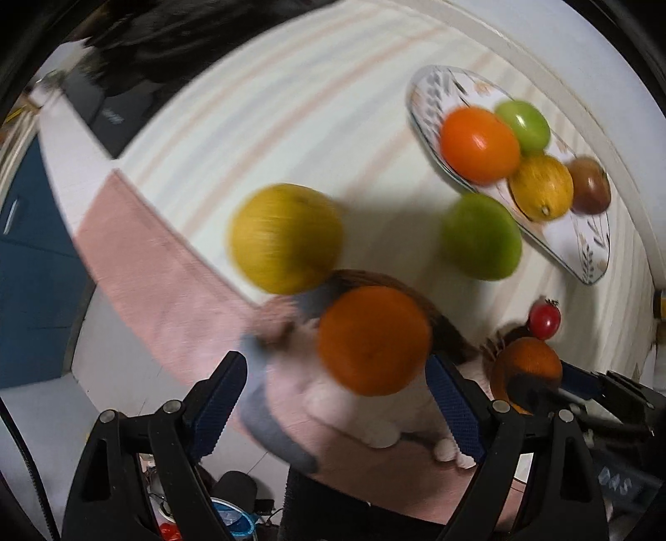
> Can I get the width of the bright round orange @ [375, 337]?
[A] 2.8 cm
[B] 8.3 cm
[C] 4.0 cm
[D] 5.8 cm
D
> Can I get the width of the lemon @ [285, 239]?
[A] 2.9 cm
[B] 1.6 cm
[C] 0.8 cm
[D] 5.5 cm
D
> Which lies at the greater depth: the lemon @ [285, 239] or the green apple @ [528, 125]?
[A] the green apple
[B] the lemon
A
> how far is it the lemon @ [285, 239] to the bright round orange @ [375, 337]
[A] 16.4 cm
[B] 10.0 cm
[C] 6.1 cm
C
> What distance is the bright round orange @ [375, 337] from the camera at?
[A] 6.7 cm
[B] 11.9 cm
B
